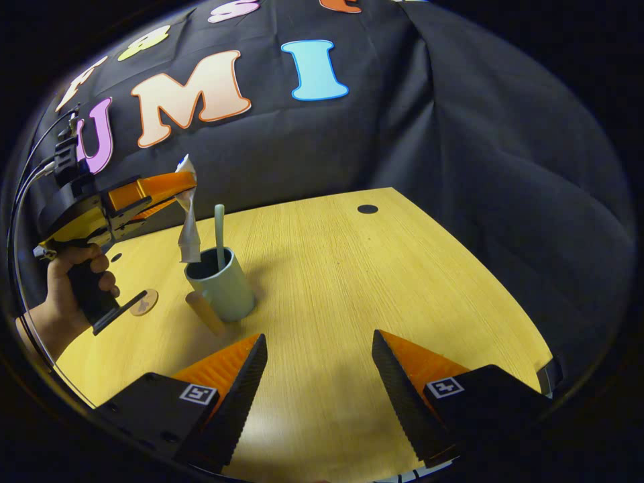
1. Estimate the distance that separates the table located at <356, 268> and pixel <219, 300>.
A. 48 centimetres
B. 22 centimetres
B. 22 centimetres
2. Estimate the distance that separates the cup located at <219, 284> and pixel <330, 126>.
A. 178 centimetres
B. 99 centimetres
C. 56 centimetres
C. 56 centimetres
3. Estimate the distance that separates pixel <475, 161> and pixel <431, 292>.
A. 54 centimetres
B. 80 centimetres
C. 118 centimetres
A. 54 centimetres
4. Estimate the distance that separates pixel <151, 221> and pixel <384, 215>.
A. 77 centimetres
B. 161 centimetres
C. 704 centimetres
D. 336 centimetres
A. 77 centimetres
5. For this image, is the camera closer to the table located at <356, 268> or not, when compared with the cup located at <219, 284>?
A. No
B. Yes
A. No
6. What's the distance from my viewpoint to pixel <475, 161>?
A. 107 centimetres
B. 24 centimetres
C. 228 centimetres
D. 51 centimetres
D. 51 centimetres
7. Which is at a greater distance from the camera, pixel <330, 126> or pixel <219, 300>?
A. pixel <330, 126>
B. pixel <219, 300>
A. pixel <330, 126>
8. Pixel <373, 194> is how far from the camera?
A. 526 centimetres
B. 129 centimetres
C. 64 centimetres
D. 260 centimetres
C. 64 centimetres
